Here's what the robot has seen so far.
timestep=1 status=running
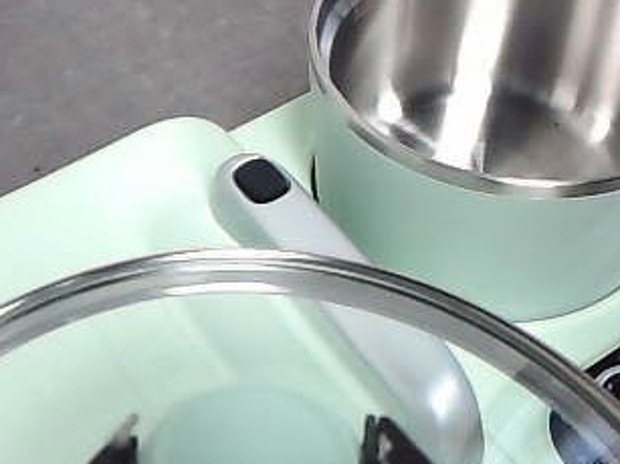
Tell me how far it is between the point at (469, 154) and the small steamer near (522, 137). 2.4 cm
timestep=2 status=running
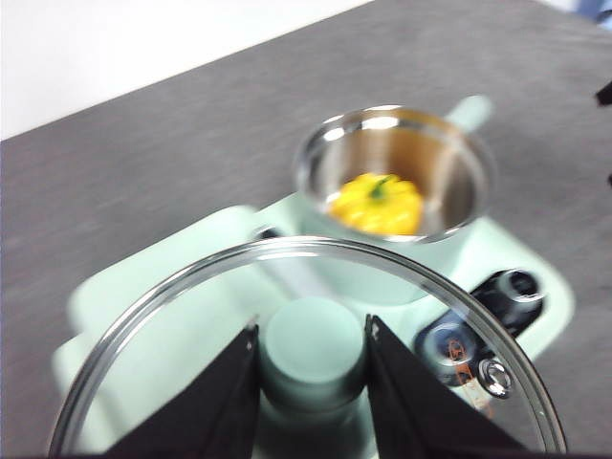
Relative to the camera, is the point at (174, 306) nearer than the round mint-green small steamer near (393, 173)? yes
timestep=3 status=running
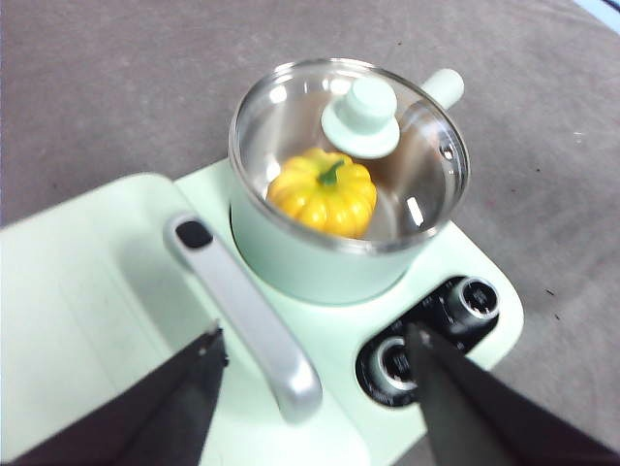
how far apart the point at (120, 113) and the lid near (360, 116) 30.3 cm
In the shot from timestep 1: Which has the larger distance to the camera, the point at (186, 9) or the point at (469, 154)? the point at (186, 9)
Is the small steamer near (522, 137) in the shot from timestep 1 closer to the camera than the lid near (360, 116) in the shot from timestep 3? no
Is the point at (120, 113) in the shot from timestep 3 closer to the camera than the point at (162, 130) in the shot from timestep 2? yes
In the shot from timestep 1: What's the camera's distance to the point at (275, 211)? 32.6 cm
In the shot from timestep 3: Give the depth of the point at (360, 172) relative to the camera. 32.6 cm
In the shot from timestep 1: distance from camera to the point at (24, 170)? 50.3 cm
